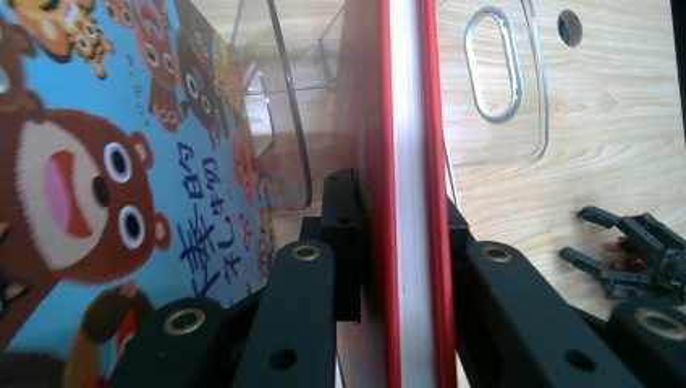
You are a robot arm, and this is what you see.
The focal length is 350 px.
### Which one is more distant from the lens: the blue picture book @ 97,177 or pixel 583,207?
Pixel 583,207 is deeper.

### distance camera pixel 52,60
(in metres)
Estimated at 0.081 metres.

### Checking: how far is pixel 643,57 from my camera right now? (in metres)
About 0.529 metres.

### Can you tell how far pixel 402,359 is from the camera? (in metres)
The camera is 0.064 metres from pixel 402,359.

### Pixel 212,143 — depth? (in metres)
It's roughly 0.182 metres from the lens.

